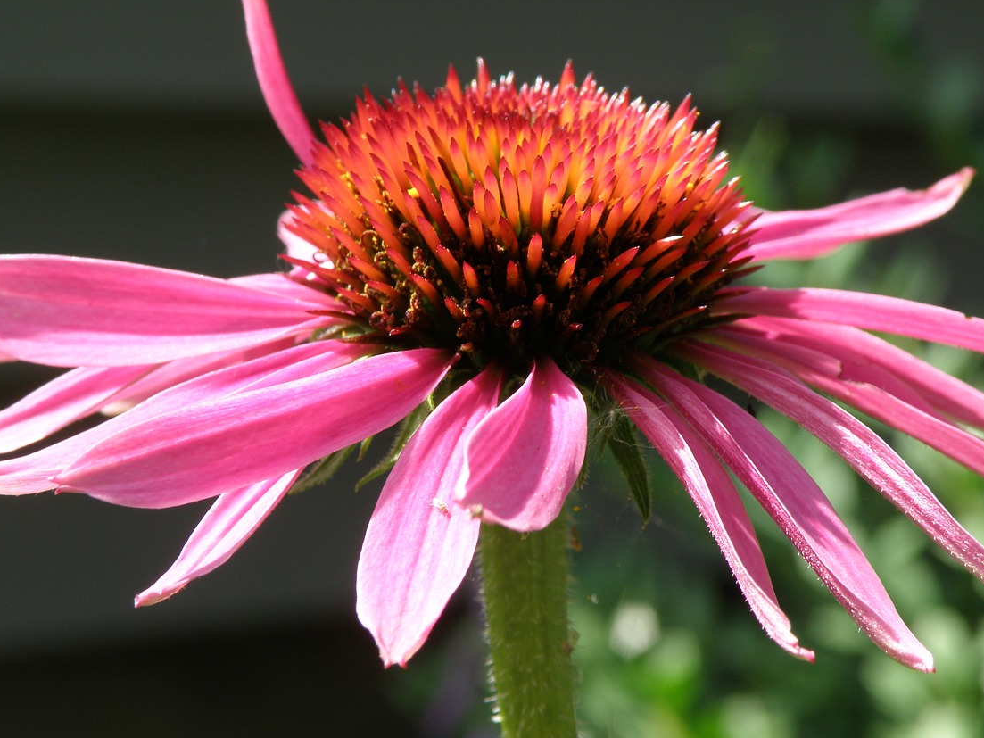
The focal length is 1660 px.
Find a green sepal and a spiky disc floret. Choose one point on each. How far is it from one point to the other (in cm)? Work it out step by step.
Green sepal: at (631, 464), depth ≈ 11.1 cm
Spiky disc floret: at (521, 219), depth ≈ 12.2 cm
Offset across the image ≈ 1.8 cm
Depth offset = 12.2 − 11.1 = 1.1 cm
Straight-line distance = √(offset across the image² + depth offset²) = √(1.8² + 1.1²) = 2.1 cm
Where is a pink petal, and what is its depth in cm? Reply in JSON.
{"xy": [157, 410], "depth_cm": 10.9}
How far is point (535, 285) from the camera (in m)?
0.12
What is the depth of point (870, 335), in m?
0.13
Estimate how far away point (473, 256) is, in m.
0.12
